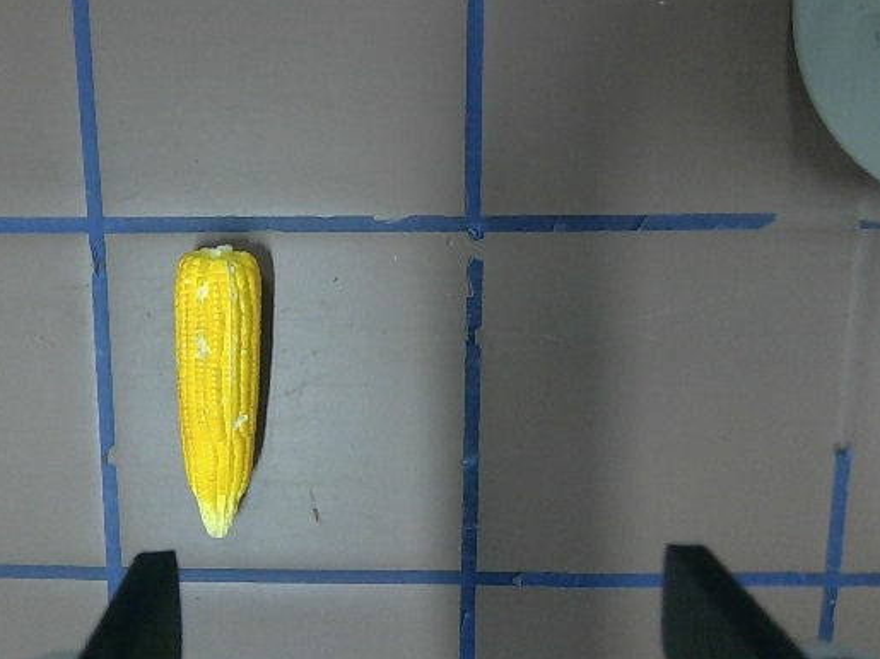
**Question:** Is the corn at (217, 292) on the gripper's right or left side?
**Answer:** With the gripper as reference, the corn sits to the left.

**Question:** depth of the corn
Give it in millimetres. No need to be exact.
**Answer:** The corn has a depth from the camera of 467 mm.

